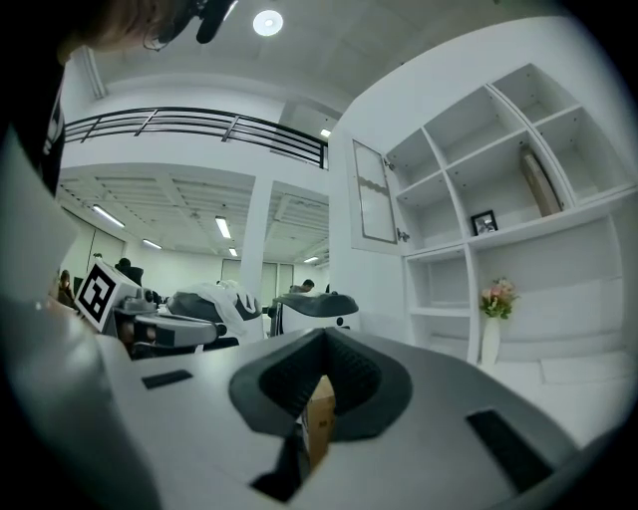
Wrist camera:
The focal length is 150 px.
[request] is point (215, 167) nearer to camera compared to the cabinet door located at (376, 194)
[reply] No
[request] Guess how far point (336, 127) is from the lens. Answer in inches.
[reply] Around 81.7 in
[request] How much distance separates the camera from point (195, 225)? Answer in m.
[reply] Around 3.310 m
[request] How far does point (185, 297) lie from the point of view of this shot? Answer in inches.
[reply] Around 21.1 in
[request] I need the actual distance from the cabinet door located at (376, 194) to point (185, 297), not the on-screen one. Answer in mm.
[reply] Around 1002 mm
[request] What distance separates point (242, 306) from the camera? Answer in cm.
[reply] Around 66.4 cm
